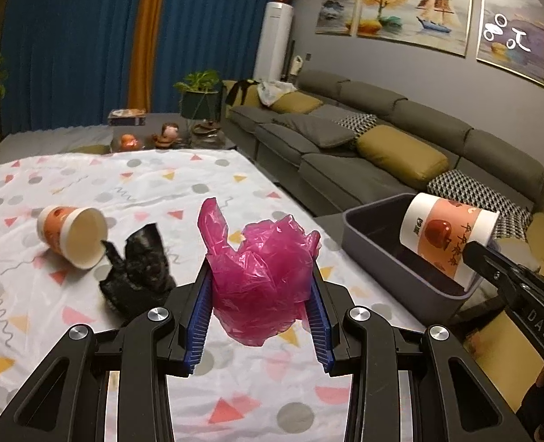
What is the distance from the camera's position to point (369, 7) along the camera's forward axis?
6.289 feet

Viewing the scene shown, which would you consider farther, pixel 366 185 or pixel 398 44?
pixel 398 44

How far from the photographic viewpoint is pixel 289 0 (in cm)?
261.6

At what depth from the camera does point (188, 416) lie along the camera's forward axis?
0.168m

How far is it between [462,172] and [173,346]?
1.928m

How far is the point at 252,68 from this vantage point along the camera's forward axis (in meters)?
3.146

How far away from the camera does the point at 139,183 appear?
0.448 m

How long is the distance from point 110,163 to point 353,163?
1.492 meters

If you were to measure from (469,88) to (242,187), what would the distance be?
195.9cm

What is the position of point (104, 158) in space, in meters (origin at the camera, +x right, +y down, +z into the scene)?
(-0.364, -0.130, 0.500)

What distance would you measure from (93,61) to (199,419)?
10.726 ft

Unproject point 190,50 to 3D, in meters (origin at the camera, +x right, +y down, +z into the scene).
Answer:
(-0.942, -1.974, 2.623)

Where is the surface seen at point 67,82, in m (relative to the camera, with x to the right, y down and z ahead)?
(-2.222, -1.453, 2.058)

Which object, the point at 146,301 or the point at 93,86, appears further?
the point at 93,86

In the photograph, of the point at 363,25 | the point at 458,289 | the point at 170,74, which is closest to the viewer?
the point at 458,289

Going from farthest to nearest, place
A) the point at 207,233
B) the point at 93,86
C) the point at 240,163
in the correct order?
1. the point at 93,86
2. the point at 240,163
3. the point at 207,233

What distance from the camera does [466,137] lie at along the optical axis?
4.590 feet

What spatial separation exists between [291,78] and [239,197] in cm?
308.6

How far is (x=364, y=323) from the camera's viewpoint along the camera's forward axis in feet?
0.241

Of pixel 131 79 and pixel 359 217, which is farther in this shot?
pixel 131 79

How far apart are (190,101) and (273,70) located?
6.999ft

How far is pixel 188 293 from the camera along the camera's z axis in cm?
9.0

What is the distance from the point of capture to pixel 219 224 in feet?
0.363
